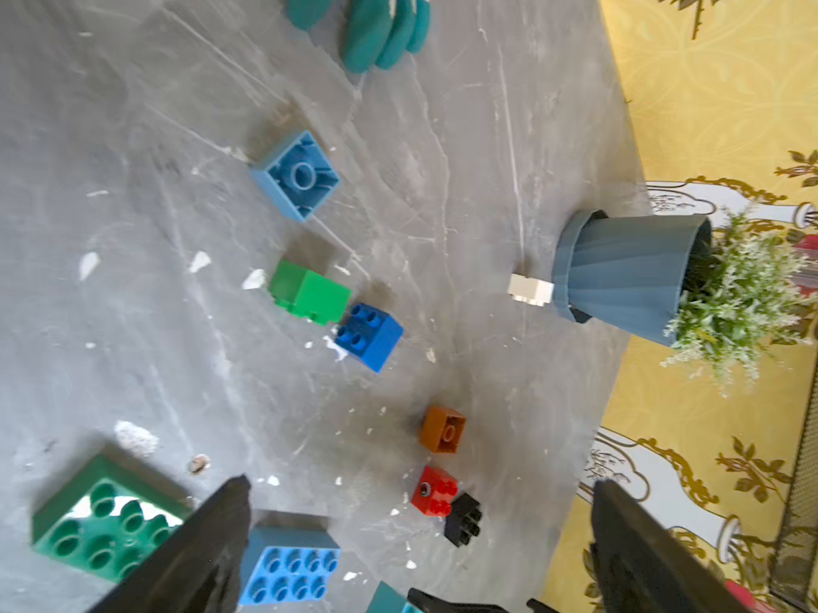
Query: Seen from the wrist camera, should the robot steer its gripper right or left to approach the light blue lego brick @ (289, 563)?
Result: left
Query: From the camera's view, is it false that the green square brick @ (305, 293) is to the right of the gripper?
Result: yes
